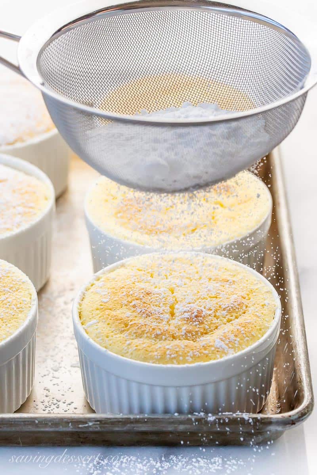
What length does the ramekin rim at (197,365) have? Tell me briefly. Roughly 3.7 inches at its longest.
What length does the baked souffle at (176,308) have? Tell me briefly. Roughly 3.7 inches at its longest.
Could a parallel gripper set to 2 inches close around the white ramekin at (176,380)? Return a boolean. false
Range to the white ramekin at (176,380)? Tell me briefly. Approximately 17.8 inches.
